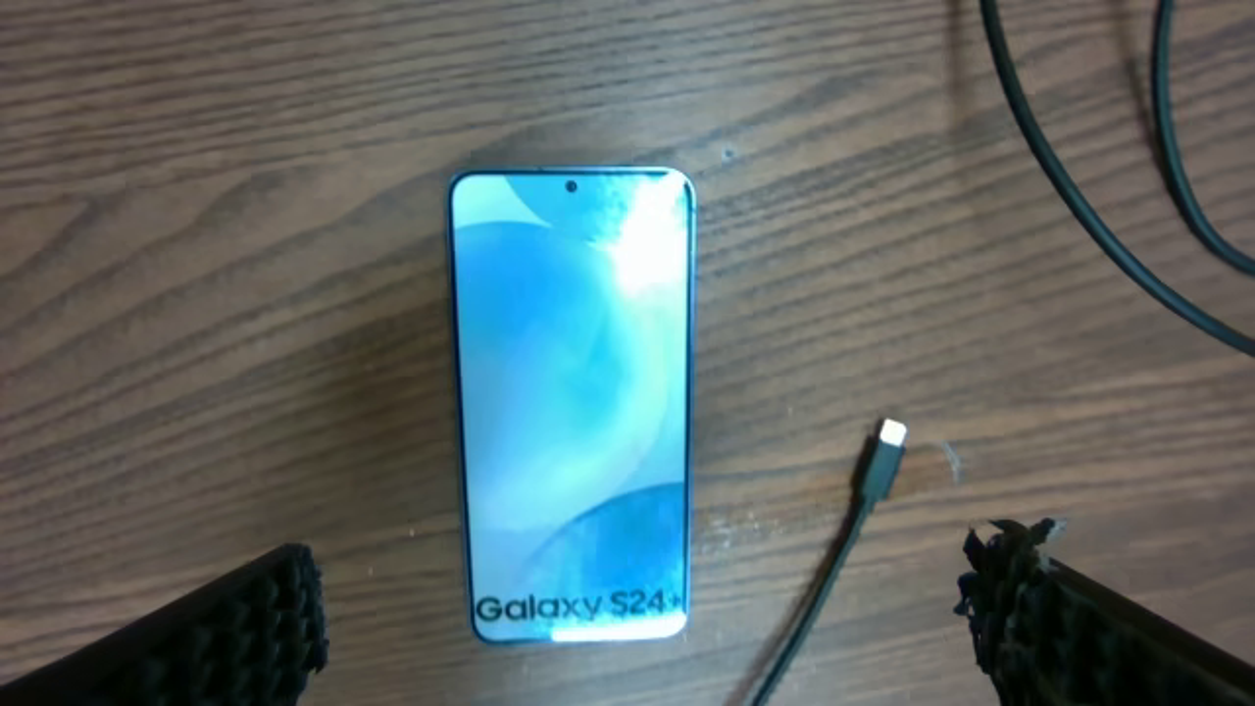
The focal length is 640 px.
longest dimension the phone
Answer in inches. Best guess, 6.2in.
In this image, is the phone narrower than 4in? (yes/no) yes
From this vantage point, how far off is the phone (inches)? Around 7.7in.
